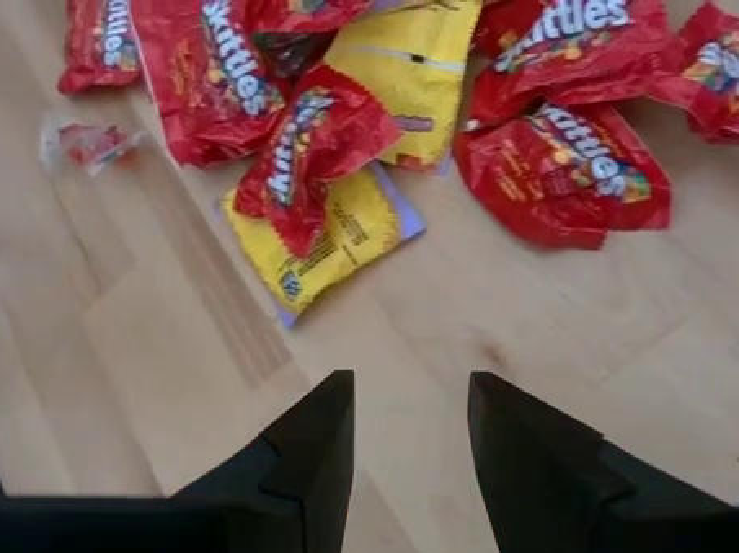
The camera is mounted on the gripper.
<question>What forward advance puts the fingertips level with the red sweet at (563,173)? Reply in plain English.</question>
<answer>The axial distance from the jaws to the red sweet at (563,173) is 10.4 cm.</answer>
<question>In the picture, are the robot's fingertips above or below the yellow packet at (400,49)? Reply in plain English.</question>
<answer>The robot's fingertips appear below the yellow packet at (400,49) in the picture.</answer>
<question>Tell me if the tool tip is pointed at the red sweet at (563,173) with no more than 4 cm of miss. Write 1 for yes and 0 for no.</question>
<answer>0</answer>
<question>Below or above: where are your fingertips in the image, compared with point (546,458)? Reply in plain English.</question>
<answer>In the image, the fingertips are above point (546,458).</answer>
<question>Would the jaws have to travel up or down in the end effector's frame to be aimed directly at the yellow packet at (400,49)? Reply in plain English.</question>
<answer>In the tool frame, the vertical direction toward the yellow packet at (400,49) is up.</answer>
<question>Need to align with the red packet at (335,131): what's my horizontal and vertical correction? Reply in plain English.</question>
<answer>The planar move that aligns the end effector with the red packet at (335,131) is 2.3 cm to the left and 4.3 cm up.</answer>
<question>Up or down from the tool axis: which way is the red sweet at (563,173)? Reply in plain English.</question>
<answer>To aim directly at the red sweet at (563,173), the end effector must shift, in its own frame, up.</answer>
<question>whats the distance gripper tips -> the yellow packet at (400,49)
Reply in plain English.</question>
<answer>Straight-line range from the fingertips to the yellow packet at (400,49): 17.4 cm.</answer>
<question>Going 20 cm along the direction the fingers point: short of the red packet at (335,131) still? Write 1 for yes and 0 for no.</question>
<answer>0</answer>
